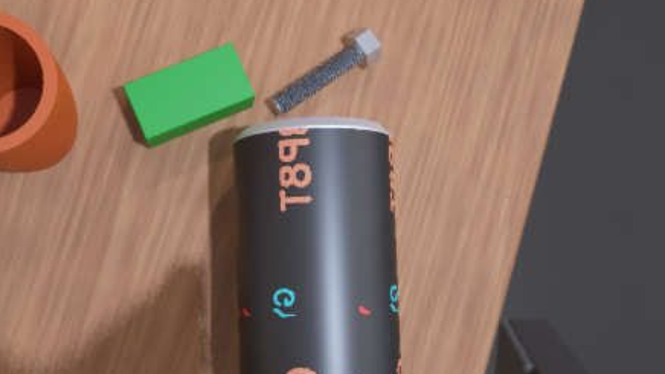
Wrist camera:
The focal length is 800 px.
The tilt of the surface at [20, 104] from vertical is 90°.
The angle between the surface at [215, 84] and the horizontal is 0°.
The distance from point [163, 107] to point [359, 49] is 92 mm.
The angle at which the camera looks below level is 78°.
